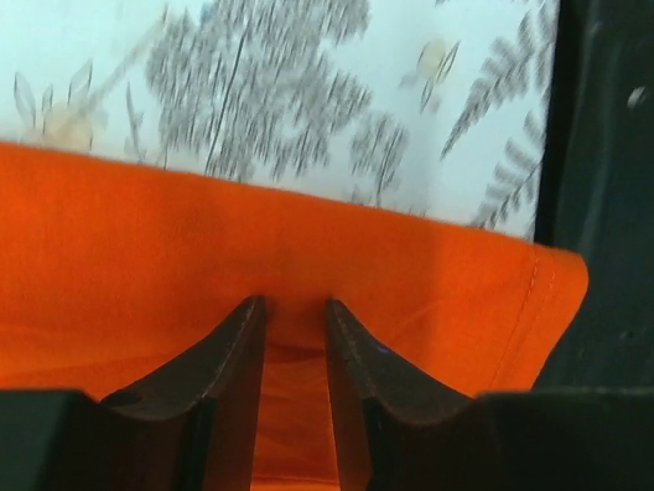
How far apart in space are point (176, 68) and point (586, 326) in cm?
16.7

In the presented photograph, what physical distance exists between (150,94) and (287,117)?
0.037 meters

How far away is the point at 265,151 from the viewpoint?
138mm

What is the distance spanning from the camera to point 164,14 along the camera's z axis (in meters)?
0.121

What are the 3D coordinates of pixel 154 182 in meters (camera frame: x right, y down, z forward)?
(-0.047, -0.017, 0.130)

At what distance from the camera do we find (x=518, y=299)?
0.164 metres

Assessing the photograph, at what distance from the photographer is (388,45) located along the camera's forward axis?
13.6cm

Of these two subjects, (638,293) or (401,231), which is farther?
(638,293)

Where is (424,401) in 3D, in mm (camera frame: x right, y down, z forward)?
(15, 23, 74)

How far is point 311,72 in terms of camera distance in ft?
0.438

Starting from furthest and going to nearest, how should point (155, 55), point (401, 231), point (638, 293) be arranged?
1. point (638, 293)
2. point (401, 231)
3. point (155, 55)

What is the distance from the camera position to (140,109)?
0.126 metres

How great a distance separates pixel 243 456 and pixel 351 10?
0.376 ft

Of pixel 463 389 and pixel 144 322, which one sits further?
pixel 463 389

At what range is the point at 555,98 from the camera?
154 millimetres

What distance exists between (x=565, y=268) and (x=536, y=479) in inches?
5.98

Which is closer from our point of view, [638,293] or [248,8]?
[248,8]

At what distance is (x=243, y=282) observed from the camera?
14.2 centimetres

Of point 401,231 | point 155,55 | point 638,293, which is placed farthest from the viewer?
point 638,293

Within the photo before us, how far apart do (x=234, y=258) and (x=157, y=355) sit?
37mm

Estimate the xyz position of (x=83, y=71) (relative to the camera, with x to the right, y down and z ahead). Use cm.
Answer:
(-6.2, -4.5, 12.0)

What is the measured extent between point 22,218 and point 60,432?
112 mm

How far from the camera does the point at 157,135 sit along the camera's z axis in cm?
12.9
